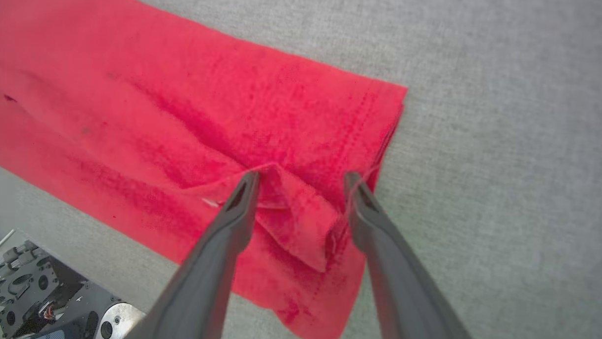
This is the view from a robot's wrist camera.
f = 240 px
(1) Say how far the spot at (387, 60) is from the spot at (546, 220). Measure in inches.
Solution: About 4.2 inches.
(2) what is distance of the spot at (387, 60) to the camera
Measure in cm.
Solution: About 12.4 centimetres.
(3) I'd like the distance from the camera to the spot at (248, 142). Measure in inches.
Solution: About 5.1 inches.
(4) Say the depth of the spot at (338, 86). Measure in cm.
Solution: About 12.2 centimetres.
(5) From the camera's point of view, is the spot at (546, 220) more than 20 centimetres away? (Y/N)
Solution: N.
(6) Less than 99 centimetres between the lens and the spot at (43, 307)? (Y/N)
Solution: Y.
